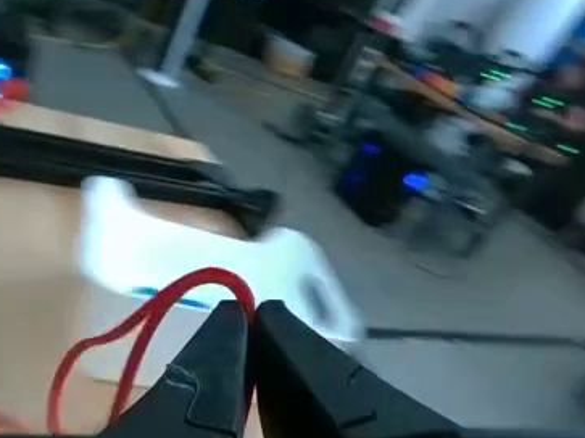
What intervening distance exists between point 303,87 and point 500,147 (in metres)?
2.22

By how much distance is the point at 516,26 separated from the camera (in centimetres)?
431.0

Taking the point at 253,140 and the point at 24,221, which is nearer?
the point at 24,221

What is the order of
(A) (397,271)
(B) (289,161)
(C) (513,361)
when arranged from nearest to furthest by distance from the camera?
(C) (513,361)
(A) (397,271)
(B) (289,161)

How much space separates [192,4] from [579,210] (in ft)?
11.06

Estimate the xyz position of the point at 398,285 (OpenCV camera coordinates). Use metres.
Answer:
(0.543, 0.352, 2.856)

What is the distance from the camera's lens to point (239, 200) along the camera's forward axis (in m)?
0.62

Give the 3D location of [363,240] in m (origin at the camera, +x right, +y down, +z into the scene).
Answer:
(0.398, 0.129, 3.154)

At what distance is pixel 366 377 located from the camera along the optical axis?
0.243ft

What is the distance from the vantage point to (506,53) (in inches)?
166.48

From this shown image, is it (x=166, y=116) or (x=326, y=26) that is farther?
(x=326, y=26)

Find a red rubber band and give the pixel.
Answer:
(126, 351)

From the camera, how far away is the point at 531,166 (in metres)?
3.61

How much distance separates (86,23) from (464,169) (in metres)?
3.14

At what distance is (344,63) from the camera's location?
488.8cm

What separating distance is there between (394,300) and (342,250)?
0.39 metres

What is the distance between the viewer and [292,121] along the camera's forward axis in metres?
4.55

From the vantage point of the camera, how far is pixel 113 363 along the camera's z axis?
1.067ft
